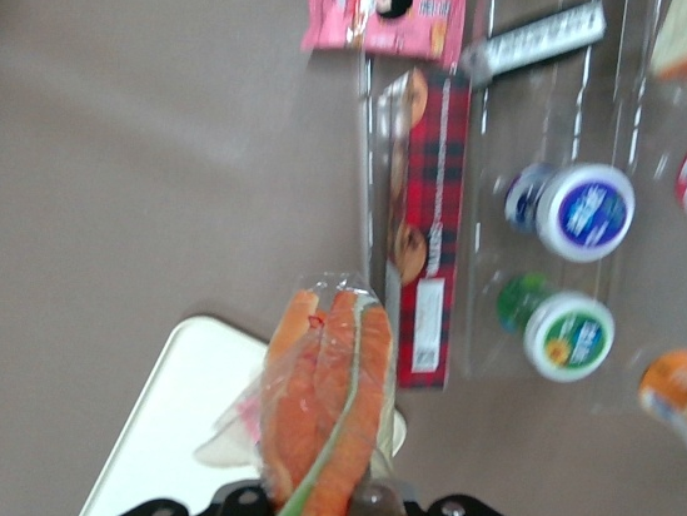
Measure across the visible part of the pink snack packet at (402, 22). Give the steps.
Actual size ≈ 11.5 cm
Edge pixels: (309, 14), (461, 28)
Apparent size = √((461 − 309)² + (28 − 14)²) = 153 px
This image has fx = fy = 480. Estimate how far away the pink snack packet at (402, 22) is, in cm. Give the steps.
Distance from the camera = focal length × actual size ÷ apparent size = 480 × 11.5 ÷ 153 = 36.1 cm
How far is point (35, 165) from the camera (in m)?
0.43
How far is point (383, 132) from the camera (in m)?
0.43
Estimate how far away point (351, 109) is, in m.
0.43
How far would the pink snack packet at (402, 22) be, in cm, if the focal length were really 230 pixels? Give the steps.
Distance from the camera = focal length × actual size ÷ apparent size = 230 × 11.5 ÷ 153 = 17.3 cm
